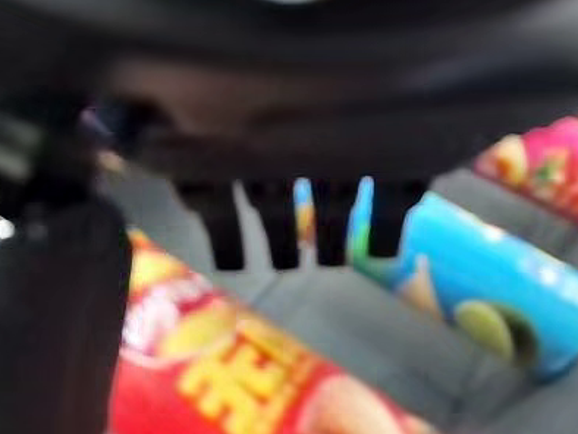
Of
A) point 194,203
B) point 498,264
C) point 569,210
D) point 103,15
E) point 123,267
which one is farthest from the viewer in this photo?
point 569,210

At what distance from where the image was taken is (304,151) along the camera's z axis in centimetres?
6.7

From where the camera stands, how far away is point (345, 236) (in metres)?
0.12

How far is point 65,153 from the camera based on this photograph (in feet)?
0.20

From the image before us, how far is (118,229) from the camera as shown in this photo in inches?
2.81

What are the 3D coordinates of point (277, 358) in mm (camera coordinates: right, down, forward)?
(-4, 47, 143)

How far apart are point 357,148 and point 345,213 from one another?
47mm

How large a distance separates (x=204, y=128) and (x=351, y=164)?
23mm

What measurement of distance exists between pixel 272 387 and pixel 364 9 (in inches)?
4.56

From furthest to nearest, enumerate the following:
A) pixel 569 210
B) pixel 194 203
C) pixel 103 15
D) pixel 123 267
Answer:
pixel 569 210, pixel 194 203, pixel 123 267, pixel 103 15

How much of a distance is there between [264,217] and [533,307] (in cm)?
17.4

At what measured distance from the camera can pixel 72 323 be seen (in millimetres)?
66

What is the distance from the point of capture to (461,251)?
233 mm

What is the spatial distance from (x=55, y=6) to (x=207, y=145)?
2.5 cm

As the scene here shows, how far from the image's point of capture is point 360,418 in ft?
0.43

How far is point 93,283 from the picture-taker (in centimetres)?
6.8

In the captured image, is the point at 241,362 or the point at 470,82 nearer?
the point at 470,82

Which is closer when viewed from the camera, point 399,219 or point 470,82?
point 470,82

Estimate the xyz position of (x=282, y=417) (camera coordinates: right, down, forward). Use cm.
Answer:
(-0.2, 6.0, 12.8)

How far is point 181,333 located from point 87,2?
11.5cm

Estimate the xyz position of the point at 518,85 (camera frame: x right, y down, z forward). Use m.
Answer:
(0.028, -0.016, 0.053)

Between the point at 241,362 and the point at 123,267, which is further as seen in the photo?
the point at 241,362

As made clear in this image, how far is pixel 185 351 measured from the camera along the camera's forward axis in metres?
0.14
